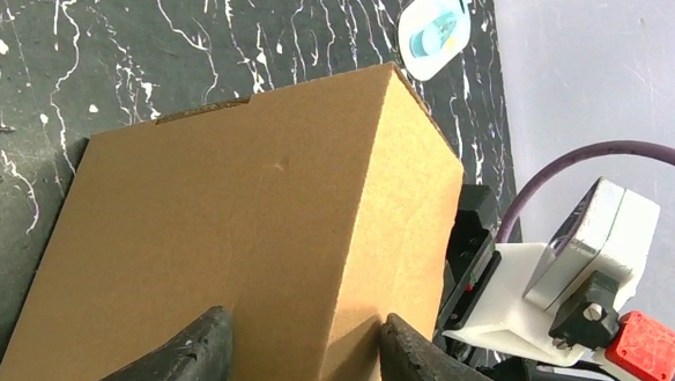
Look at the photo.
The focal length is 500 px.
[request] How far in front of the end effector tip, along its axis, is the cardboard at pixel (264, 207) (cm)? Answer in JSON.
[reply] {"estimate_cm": 2.9}
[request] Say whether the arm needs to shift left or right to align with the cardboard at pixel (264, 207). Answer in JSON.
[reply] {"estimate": "left"}
